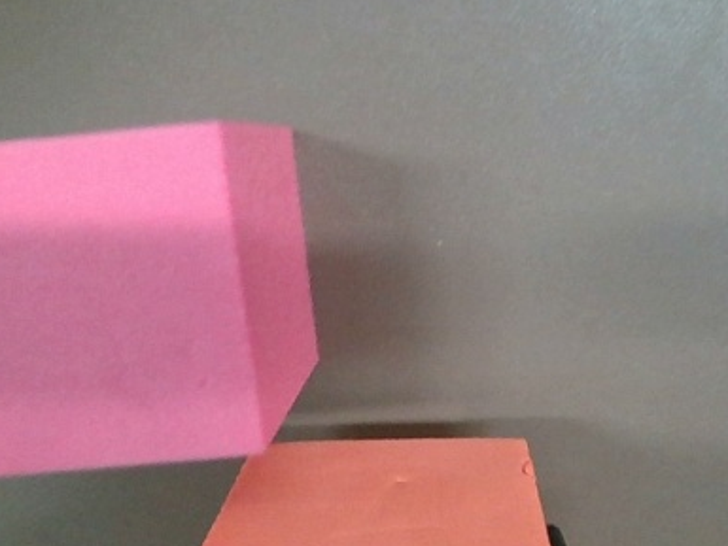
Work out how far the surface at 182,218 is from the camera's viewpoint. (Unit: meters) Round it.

0.13 meters

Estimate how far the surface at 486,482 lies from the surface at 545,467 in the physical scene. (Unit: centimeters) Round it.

6 centimeters

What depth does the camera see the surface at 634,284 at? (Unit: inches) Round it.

7 inches

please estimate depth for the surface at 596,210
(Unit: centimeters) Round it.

18 centimeters

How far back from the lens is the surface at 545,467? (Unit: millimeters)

193 millimeters

